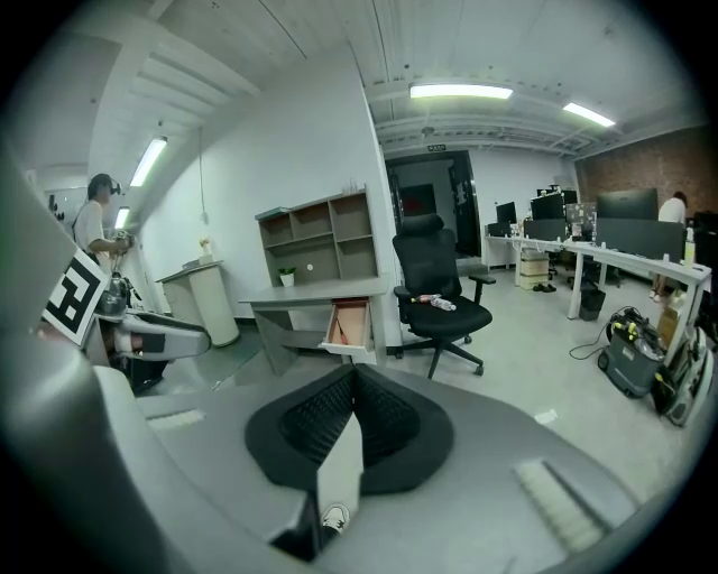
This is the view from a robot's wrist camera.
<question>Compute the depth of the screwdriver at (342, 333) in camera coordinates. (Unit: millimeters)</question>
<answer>852mm</answer>
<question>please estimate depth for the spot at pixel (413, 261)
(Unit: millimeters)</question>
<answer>1335mm</answer>
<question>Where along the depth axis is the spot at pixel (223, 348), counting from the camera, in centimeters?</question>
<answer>123.6cm</answer>
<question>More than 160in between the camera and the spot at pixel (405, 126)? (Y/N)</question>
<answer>N</answer>
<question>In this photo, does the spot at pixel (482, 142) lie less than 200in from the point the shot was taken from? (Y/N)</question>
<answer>Y</answer>
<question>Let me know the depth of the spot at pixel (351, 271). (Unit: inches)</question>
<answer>49.6in</answer>
